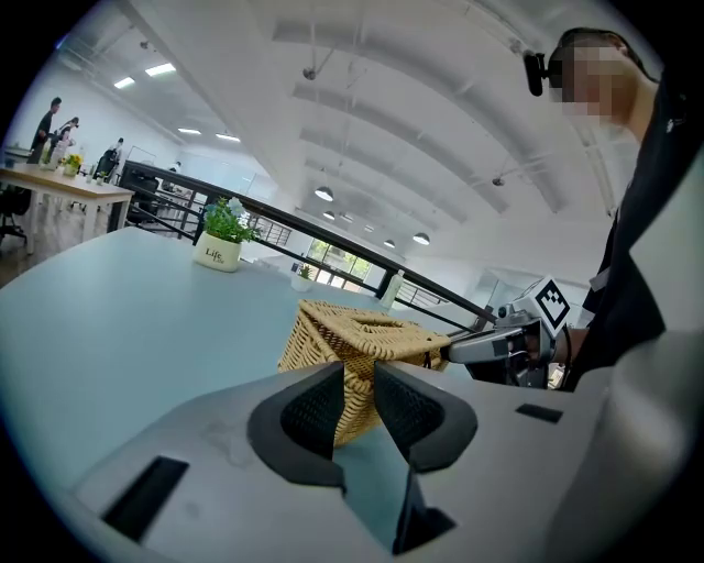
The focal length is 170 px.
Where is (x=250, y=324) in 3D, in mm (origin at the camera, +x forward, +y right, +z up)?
(241, -170, -72)

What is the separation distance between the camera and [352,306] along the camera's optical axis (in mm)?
612

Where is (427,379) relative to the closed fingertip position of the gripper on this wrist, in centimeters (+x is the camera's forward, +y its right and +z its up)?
(-4.1, 2.7, 0.6)

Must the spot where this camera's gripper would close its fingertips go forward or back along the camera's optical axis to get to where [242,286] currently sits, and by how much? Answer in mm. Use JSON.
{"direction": "forward", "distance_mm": 238}

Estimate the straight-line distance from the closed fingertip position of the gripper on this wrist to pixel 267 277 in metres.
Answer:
0.466

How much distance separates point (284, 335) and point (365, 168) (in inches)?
193.84

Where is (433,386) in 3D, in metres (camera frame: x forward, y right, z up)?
(0.062, 0.035, -0.046)

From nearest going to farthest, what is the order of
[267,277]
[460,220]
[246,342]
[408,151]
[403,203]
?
[246,342] → [267,277] → [408,151] → [460,220] → [403,203]

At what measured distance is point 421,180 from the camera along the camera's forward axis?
3.637 meters

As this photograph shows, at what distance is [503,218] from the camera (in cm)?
320.2

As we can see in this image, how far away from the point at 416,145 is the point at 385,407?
13.138 feet

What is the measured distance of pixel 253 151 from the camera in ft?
8.283

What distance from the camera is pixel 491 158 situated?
206.0 centimetres

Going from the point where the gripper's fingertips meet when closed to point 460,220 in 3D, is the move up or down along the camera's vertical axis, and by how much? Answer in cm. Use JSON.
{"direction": "up", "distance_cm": 184.1}

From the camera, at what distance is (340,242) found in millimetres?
1042

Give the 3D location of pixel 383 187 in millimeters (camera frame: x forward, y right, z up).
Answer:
(4491, 851, 2762)

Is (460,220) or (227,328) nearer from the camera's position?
(227,328)

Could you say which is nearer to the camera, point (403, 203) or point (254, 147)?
point (254, 147)

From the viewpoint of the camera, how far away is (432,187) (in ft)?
11.999

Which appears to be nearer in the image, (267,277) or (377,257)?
(267,277)

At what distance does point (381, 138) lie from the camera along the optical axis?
2.904 metres

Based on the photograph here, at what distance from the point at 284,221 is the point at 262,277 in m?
0.652

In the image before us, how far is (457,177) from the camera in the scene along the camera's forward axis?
2987 millimetres

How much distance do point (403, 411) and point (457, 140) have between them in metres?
3.784

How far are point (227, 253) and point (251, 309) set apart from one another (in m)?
0.191

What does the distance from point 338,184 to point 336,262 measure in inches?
121.41

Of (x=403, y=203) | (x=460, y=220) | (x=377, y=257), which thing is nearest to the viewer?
(x=377, y=257)
